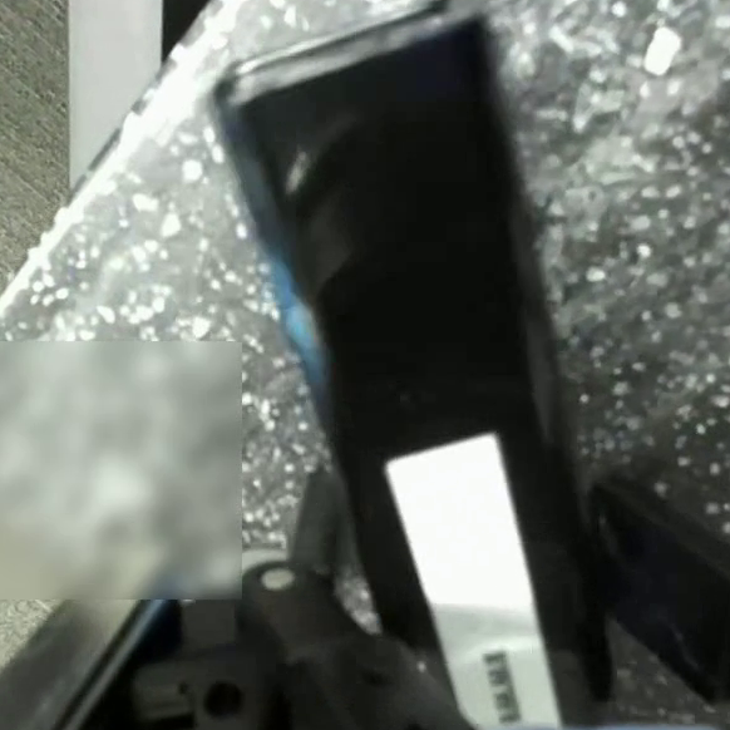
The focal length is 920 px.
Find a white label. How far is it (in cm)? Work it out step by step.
Location: (452, 493)
Opposite edges: (429, 604), (530, 578)
Size in the image = sqrt((530 - 429)^2 + (604 - 578)^2) = 104 px
True size ≈ 1.6 cm
Distance from the camera = focal length * true size / size in the image = 920 * 1.6 / 104 = 14.2 cm
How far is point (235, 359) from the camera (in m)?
0.164
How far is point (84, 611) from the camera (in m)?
0.111
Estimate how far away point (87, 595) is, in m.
0.114
